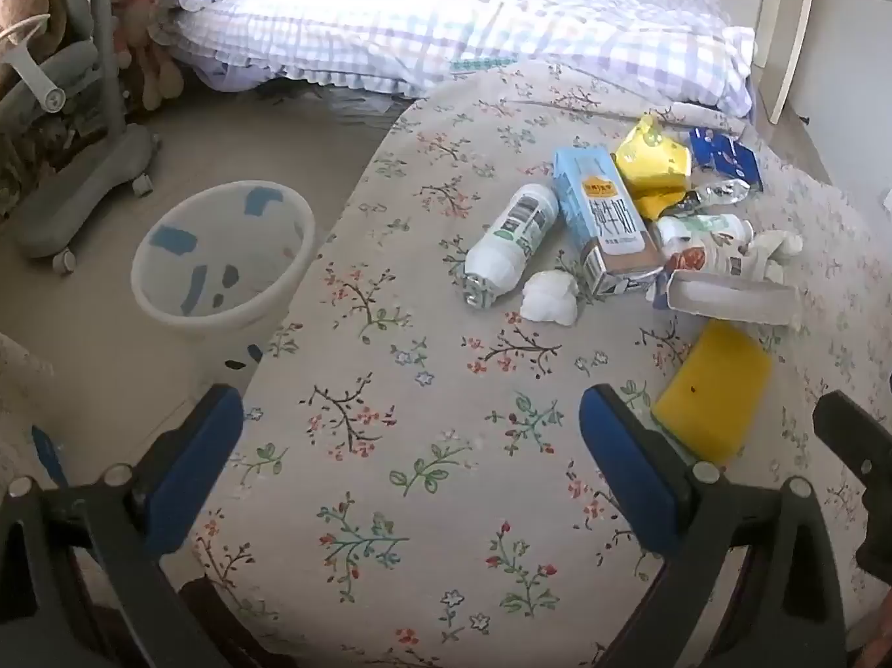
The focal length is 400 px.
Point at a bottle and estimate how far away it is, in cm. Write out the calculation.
Pixel: (509, 241)
Edges: (486, 231), (530, 259)
Span in the image = sqrt((530 - 486)^2 + (259 - 231)^2) = 52 px
Real span: about 3.4 cm
Depth = focal length * real span / span in the image = 400 * 3.4 / 52 = 26.2 cm
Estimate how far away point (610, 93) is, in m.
0.414
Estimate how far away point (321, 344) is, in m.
0.255
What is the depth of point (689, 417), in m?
0.167
